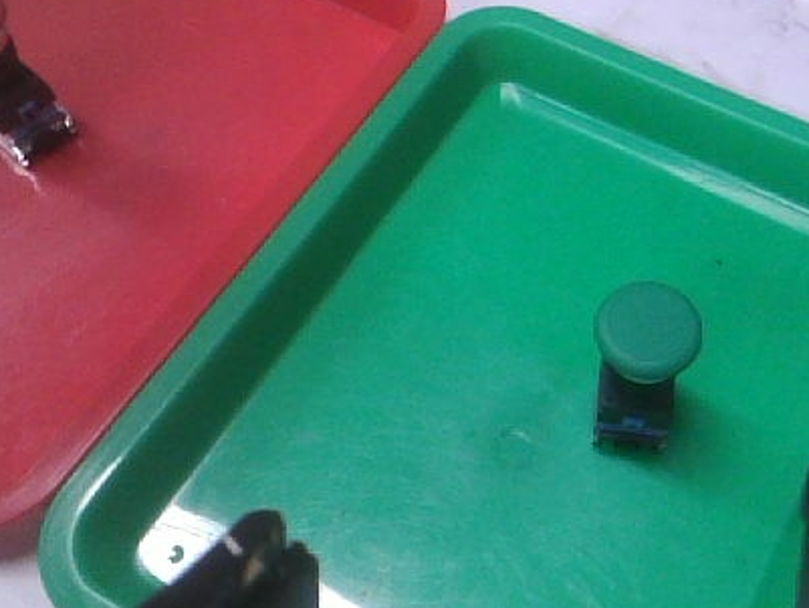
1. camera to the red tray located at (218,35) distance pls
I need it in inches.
19.9 inches.
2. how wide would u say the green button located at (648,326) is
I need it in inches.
1.4 inches.
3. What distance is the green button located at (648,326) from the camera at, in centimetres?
34.2 centimetres.
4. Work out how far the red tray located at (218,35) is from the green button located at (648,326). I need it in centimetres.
29.5 centimetres.
